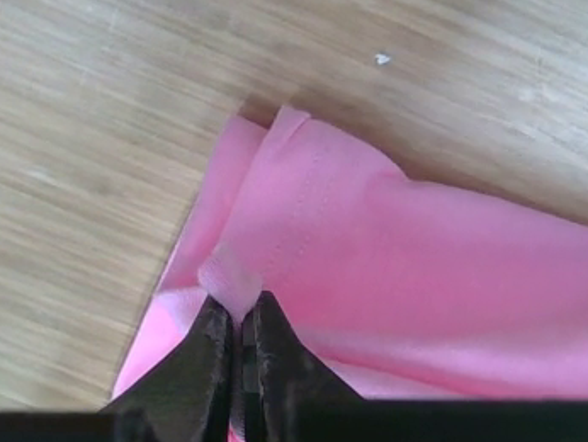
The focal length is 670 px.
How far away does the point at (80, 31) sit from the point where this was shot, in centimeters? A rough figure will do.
19 cm
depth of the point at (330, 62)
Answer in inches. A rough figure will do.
7 in
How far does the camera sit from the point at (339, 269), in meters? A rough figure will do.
0.21 m
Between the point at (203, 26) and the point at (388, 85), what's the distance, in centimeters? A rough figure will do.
5 cm
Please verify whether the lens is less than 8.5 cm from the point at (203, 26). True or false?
false
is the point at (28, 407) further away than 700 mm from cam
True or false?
false
